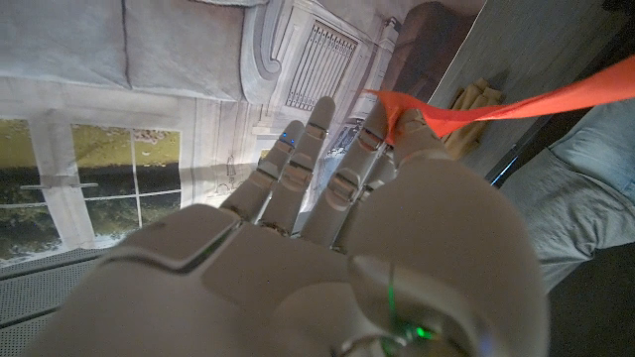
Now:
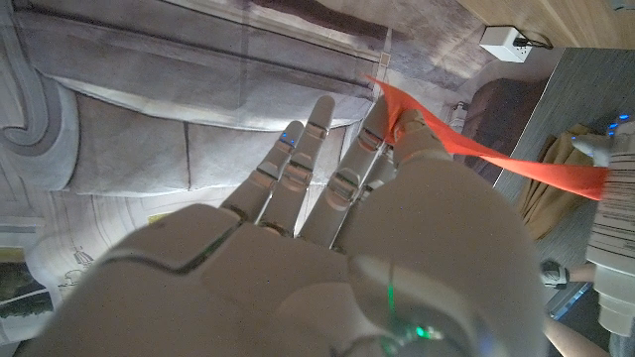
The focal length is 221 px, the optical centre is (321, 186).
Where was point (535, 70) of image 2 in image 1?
[467, 2]
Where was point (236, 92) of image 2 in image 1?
out of view
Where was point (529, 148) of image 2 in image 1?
[443, 98]
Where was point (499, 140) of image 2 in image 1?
[424, 78]
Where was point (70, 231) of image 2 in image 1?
out of view
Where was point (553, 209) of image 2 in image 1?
[452, 154]
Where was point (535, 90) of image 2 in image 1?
[462, 26]
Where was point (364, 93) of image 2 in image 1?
out of view
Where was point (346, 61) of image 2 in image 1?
out of view
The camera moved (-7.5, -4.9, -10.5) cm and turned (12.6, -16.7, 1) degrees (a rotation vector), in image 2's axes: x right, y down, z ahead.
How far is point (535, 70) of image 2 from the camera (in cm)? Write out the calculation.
Same point in image 1: (467, 2)
Lens distortion: small, but non-square pixels can throw off triangulation
Estimated depth ≈ 76.6 cm
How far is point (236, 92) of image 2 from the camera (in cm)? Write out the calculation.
Same point in image 1: out of view, so can't triangulate
Estimated depth ≈ 41.8 cm
